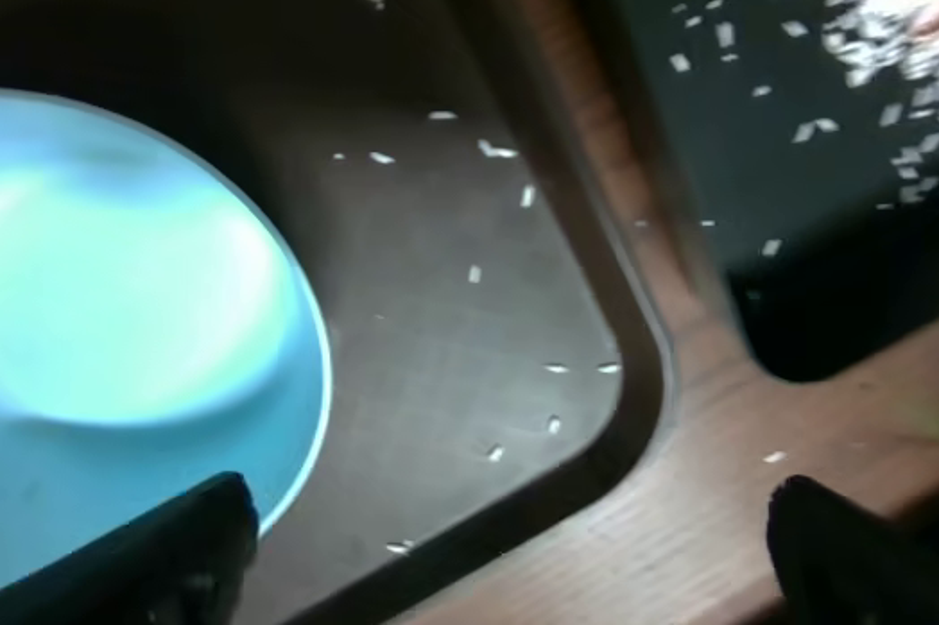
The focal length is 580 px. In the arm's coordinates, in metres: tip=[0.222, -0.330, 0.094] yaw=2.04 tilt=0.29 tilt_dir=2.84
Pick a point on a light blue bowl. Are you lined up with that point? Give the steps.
Light blue bowl: pixel (129, 357)
Spot straight below the gripper: (441, 334)
Offset right in the image ≈ -0.093 m
Offset up in the image ≈ -0.004 m
Image right, in the arm's axes = (cos(yaw), sin(yaw)) = (cos(2.04), sin(2.04)) = (-0.452, 0.892)
Image up, in the arm's axes = (-sin(yaw), cos(yaw)) = (-0.892, -0.452)
Move = offset right * image right + offset up * image up = -0.093 * (-0.452, 0.892) + (-0.004) * (-0.892, -0.452) = (0.046, -0.081) m
Goal = tip + move = (0.222, -0.330) + (0.046, -0.081) = (0.268, -0.411) m
Distance to move = sqrt(0.046^2 + (-0.081)^2) = 0.093 m
Lined up (within 0.02 m)? 0.093 >= 0.02, so no
